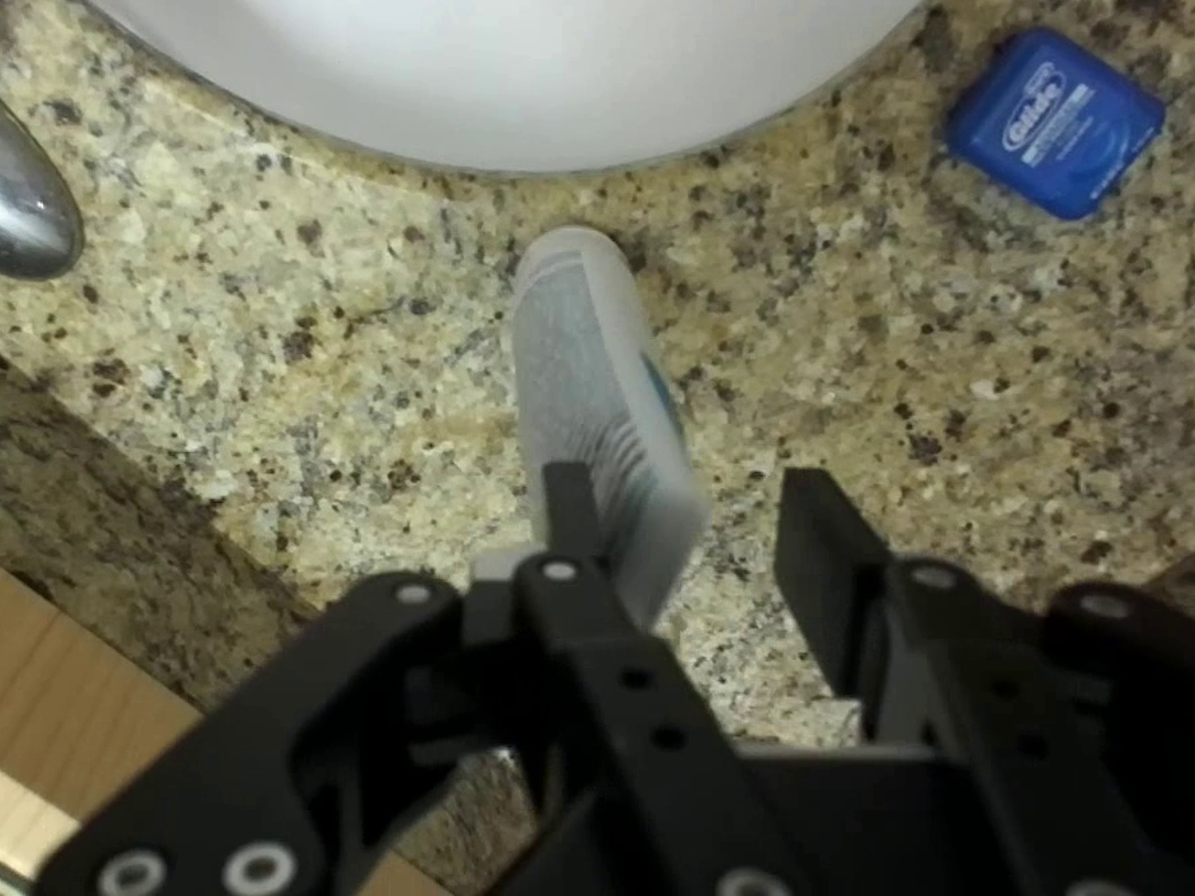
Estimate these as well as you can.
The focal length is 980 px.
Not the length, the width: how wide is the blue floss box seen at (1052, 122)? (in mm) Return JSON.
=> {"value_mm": 50}
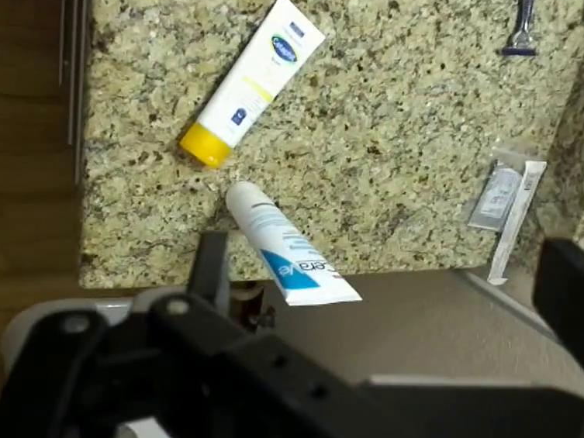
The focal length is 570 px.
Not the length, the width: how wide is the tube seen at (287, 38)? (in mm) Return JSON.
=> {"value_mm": 48}
